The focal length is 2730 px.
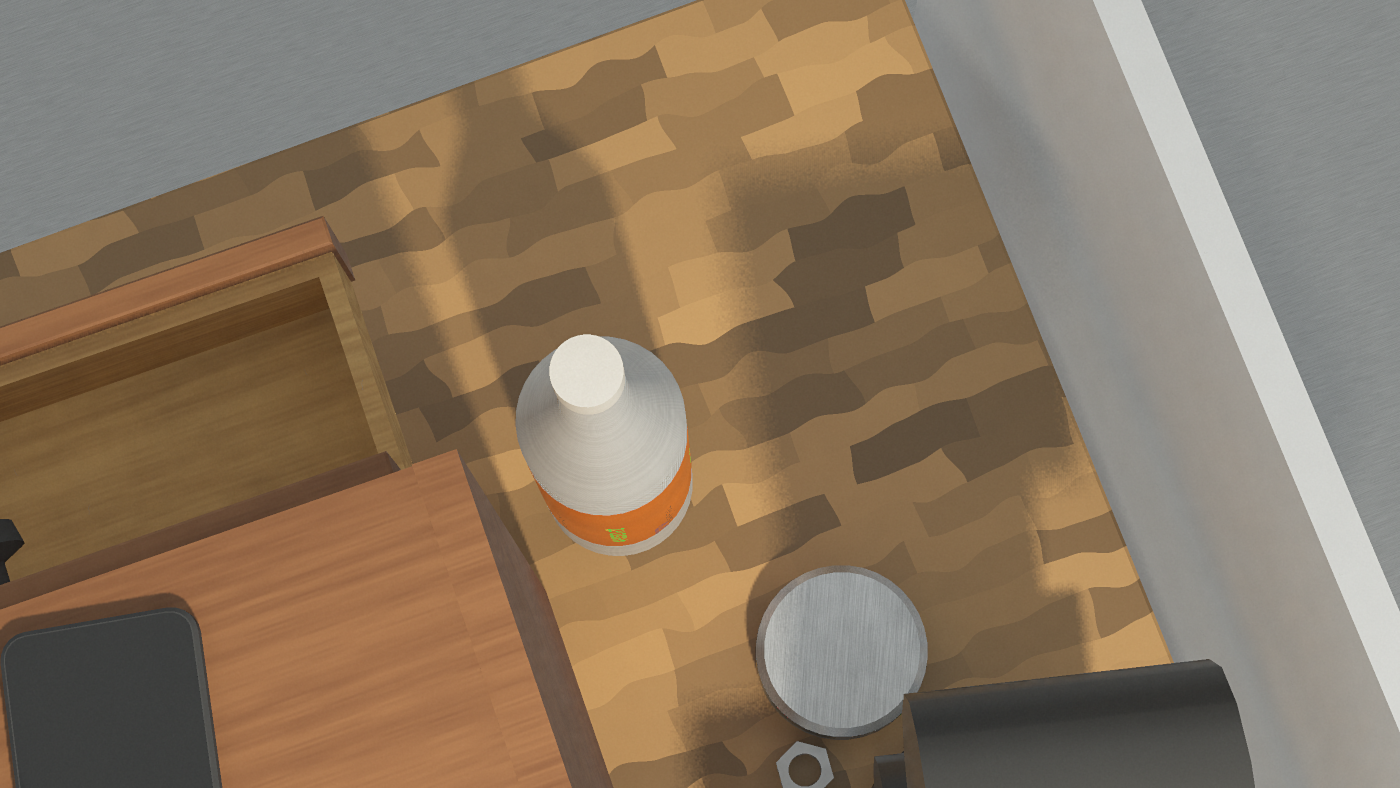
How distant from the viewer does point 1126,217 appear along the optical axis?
1.303 m

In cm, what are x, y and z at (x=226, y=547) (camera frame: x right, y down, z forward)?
(-16.4, 5.3, 94.5)

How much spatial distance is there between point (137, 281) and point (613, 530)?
309 millimetres

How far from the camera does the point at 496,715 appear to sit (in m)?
0.933

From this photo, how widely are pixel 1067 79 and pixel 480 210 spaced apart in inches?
12.46

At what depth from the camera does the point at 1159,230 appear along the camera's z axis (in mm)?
1248

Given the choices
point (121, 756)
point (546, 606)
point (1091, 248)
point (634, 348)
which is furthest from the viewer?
point (1091, 248)

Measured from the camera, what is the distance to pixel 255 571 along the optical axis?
3.096 ft

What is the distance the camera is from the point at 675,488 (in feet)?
4.204

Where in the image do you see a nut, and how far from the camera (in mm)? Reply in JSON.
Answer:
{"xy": [811, 752], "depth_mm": 1361}

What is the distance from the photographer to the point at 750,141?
1.433 m

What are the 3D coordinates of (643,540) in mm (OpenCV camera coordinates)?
(-28, 73, 1355)

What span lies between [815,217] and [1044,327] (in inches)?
9.51

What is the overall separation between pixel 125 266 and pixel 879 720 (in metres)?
0.457

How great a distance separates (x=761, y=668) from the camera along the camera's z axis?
1.350 m

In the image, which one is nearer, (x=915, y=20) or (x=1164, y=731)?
(x=1164, y=731)

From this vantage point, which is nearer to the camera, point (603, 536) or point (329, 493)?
point (329, 493)

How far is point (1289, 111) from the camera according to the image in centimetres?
206.8
